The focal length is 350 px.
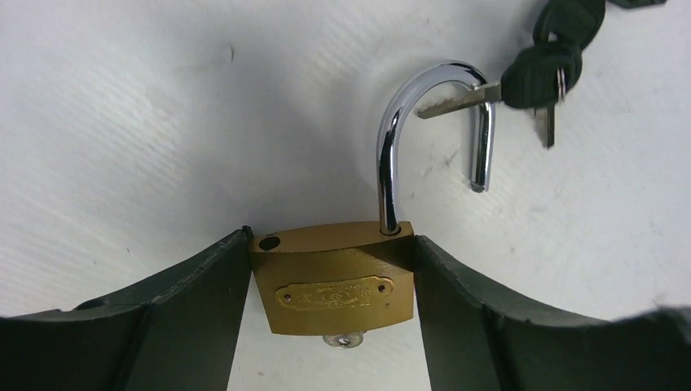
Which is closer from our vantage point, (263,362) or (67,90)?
(67,90)

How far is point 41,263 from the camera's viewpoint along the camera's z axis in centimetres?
14.1

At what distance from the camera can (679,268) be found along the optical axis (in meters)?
0.22

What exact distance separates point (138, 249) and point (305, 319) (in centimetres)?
7.6

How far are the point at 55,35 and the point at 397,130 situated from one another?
11.5cm

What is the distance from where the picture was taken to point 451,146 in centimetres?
15.2

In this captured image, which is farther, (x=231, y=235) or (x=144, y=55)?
(x=231, y=235)

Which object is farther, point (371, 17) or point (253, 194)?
point (253, 194)

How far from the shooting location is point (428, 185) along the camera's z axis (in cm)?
15.8

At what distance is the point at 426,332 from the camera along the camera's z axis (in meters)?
0.12

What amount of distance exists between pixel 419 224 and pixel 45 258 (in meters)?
0.16

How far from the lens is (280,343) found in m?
0.18

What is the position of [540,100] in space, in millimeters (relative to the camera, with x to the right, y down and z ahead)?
(73, -37, 129)

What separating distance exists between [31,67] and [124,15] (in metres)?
0.03

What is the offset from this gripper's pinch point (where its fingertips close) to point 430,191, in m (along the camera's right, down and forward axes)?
(0.044, -0.021, 0.010)

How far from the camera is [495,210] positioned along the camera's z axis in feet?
0.56

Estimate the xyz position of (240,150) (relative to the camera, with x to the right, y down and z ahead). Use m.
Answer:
(-0.040, -0.019, 0.136)

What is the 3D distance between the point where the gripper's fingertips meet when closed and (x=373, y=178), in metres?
0.03

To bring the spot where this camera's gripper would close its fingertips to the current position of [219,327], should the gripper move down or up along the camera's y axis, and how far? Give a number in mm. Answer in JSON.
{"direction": "down", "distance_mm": 22}

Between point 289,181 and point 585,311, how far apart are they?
0.20m

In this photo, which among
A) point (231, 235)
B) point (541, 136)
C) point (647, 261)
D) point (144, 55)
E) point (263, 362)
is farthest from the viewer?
point (647, 261)

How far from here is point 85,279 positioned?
14.7 cm

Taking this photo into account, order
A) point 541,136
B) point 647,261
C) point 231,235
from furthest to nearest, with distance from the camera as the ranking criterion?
point 647,261
point 541,136
point 231,235

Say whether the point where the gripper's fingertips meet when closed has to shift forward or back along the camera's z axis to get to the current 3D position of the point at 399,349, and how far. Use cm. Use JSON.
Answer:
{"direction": "forward", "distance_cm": 5.1}

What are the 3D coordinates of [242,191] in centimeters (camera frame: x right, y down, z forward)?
(-4.1, -0.3, 14.3)

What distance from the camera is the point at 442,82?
0.14 m

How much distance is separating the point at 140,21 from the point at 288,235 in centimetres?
9.2
